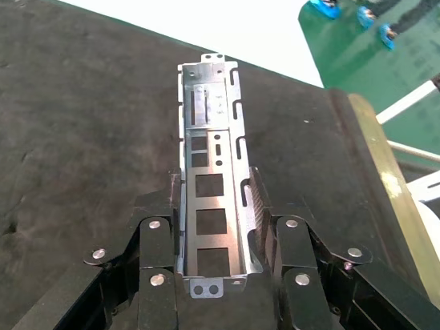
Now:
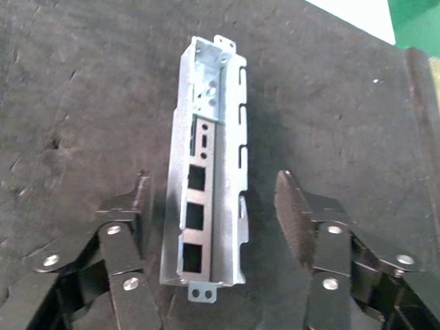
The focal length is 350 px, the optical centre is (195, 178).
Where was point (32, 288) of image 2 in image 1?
on the gripper
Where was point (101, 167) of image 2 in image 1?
[61, 244]
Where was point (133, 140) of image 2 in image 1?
[90, 212]
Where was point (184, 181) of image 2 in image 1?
moved
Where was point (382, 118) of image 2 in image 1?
[318, 154]
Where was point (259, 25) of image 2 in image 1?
hidden
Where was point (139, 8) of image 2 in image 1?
[82, 87]
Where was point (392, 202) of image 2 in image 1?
[339, 229]
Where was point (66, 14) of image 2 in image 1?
[12, 101]
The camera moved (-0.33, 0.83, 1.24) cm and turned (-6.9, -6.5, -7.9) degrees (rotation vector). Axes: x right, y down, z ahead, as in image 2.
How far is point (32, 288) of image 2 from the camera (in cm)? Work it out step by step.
Same point in image 1: it moves with the camera, so can't triangulate
Estimated depth ≈ 8.4 cm
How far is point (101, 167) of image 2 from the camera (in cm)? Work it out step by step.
Same point in image 1: (61, 244)
Lens distortion: small
Corrected for the turn = (61, 244) rotated by (6.9, 6.5, 7.9) degrees = (102, 184)
Shift in y = 184 − 167 = 17 px
Pixels from centre = 184 − 178 = 6 px
Depth = (focal length × move down − pixels from centre × move ahead) / shift = (350 × 0.83 − 6 × 1.24) / 17 = (290.5 − 7.44) / 17 = 283.06 / 17 = 16.7 cm
